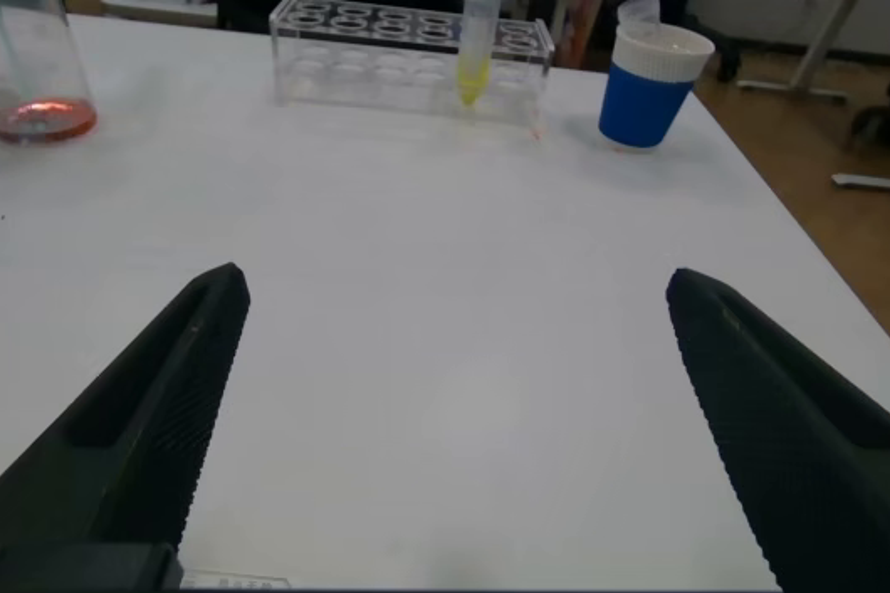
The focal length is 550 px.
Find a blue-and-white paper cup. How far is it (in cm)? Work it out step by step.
Position in the image: (662, 56)
Edge pixels: (607, 77), (687, 93)
Apparent size = √((687 − 607)² + (93 − 77)²) = 82 px
True size ≈ 6.5 cm
Distance from the camera = focal length × true size ÷ apparent size = 550 × 6.5 ÷ 82 = 43.6 cm
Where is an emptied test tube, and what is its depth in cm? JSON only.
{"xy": [476, 52], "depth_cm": 45.8}
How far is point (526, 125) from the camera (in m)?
0.508
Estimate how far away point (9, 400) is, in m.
0.251
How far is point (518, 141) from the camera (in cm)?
48.4
